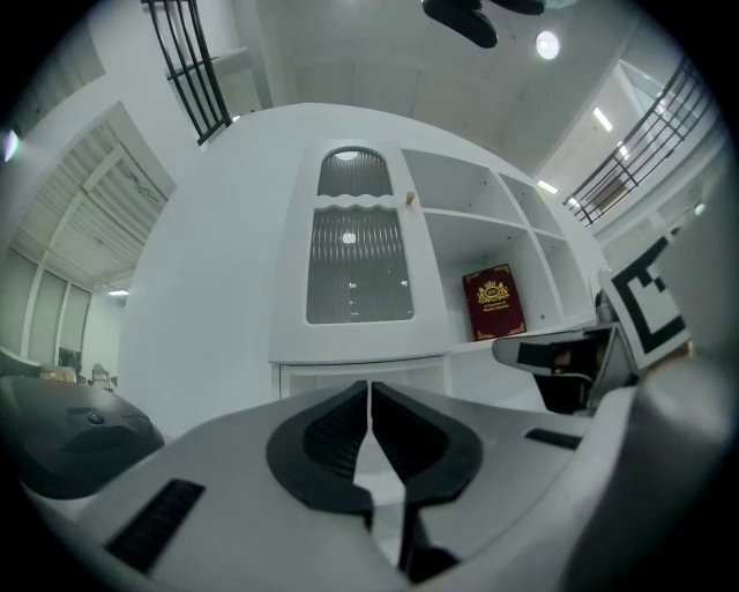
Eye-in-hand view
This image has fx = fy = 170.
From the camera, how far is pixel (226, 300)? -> 514 millimeters.
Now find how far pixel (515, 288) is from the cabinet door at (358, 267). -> 492 millimeters.
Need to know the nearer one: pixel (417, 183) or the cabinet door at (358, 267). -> The cabinet door at (358, 267).
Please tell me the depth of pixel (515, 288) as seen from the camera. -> 446 millimeters.
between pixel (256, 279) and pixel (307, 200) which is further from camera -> Pixel (256, 279).
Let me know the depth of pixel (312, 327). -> 262 millimeters.
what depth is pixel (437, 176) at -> 593 millimeters.
